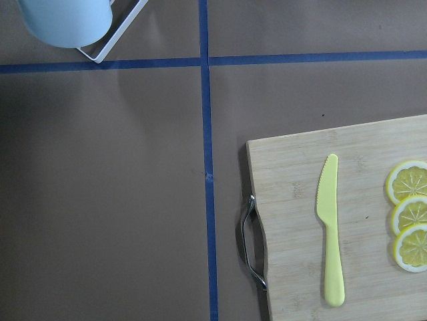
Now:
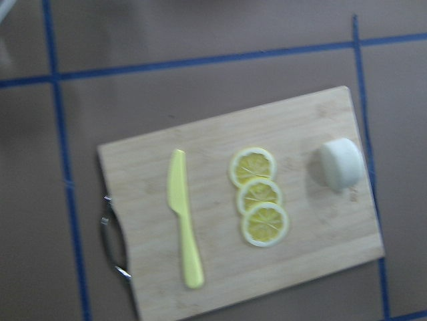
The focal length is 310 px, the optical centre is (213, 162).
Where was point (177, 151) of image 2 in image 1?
[331, 155]
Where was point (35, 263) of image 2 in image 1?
[166, 257]
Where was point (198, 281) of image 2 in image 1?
[340, 299]
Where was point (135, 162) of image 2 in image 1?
[284, 162]
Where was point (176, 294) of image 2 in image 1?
[311, 310]
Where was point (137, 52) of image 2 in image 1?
[295, 41]
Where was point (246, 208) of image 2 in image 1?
[400, 228]
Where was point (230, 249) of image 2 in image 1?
[376, 270]
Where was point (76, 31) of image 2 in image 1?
[233, 14]
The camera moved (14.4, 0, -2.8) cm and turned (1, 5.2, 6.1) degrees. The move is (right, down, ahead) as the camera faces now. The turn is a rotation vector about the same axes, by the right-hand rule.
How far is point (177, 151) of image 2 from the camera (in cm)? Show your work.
Match in image 1: (331, 155)
Lens distortion: small
Without the rotation = (331, 155) rotated by (-1, -5.2, -6.1) degrees = (299, 150)
Parallax in x = 299 − 177 = 122 px
Pixels from centre = 299 − 213 = 86 px
Depth = (focal length × move right − pixels from centre × move ahead) / parallax = (310 × 14.4 − 86 × (-2.8)) / 122 = (4464 − (-240.8)) / 122 = 4704.8 / 122 = 38.6 cm
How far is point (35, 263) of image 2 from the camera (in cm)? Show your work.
Match in image 1: (166, 257)
Lens distortion: small
Without the rotation = (166, 257) rotated by (-1, -5.2, -6.1) degrees = (147, 271)
Parallax in x = 147 − 35 = 112 px
Pixels from centre = 147 − 213 = -66 px
Depth = (focal length × move right − pixels from centre × move ahead) / parallax = (310 × 14.4 − (-66) × (-2.8)) / 112 = (4464 − 184.8) / 112 = 4279.2 / 112 = 38.2 cm
